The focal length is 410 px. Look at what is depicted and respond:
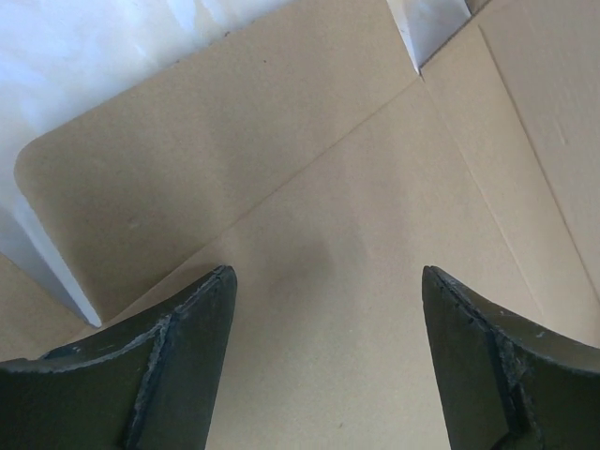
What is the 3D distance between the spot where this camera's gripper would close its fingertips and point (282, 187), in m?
0.043

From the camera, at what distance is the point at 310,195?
17.3cm

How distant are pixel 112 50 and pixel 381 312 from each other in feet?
0.494

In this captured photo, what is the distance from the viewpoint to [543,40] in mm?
209

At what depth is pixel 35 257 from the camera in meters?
0.128

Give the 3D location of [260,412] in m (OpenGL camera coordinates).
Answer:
(-0.015, -0.074, -0.160)

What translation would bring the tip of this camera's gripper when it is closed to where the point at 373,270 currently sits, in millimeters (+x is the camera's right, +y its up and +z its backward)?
(24, -2, -39)

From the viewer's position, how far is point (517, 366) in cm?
7.0

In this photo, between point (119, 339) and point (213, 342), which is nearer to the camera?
point (119, 339)

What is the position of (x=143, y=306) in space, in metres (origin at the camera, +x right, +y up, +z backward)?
(-0.053, -0.028, -0.141)

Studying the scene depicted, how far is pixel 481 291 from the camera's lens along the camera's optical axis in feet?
0.725

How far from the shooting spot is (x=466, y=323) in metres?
0.097

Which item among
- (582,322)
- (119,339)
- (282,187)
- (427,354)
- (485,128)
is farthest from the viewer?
(582,322)

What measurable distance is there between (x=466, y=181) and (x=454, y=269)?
0.049 meters

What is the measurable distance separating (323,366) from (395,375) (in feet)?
0.136

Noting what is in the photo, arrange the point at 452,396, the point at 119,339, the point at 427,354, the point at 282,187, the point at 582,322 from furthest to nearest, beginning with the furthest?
1. the point at 582,322
2. the point at 427,354
3. the point at 282,187
4. the point at 452,396
5. the point at 119,339

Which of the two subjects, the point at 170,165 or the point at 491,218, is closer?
the point at 170,165

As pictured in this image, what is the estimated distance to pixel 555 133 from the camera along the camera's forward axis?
0.232 m

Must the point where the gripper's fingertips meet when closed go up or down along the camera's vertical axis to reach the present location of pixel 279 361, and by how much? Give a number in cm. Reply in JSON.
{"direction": "down", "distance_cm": 3.6}

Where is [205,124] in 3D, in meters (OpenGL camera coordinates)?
(-0.034, 0.037, -0.151)

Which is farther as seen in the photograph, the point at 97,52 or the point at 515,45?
the point at 515,45

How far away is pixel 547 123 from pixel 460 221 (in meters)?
0.087

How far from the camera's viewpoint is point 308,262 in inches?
6.77

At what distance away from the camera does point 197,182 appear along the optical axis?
0.150m

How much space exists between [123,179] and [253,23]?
0.079 m

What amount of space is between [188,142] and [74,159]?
36 millimetres

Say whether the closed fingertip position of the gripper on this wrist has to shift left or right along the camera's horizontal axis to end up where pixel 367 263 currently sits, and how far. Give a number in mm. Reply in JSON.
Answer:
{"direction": "right", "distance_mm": 21}
